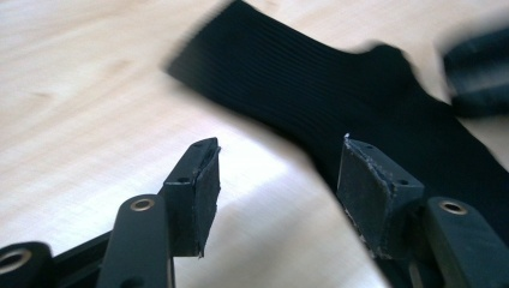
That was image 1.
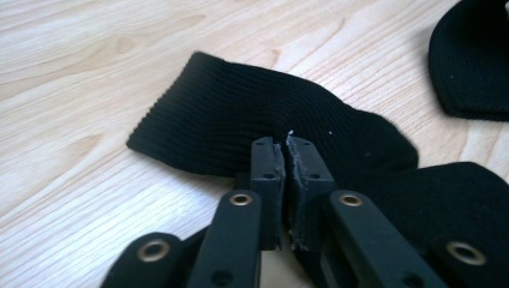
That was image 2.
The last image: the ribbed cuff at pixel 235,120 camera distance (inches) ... 4.7
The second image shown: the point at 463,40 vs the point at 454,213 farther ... point at 463,40
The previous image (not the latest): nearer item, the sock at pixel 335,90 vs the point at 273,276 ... point at 273,276
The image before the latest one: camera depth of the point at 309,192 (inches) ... 5.1
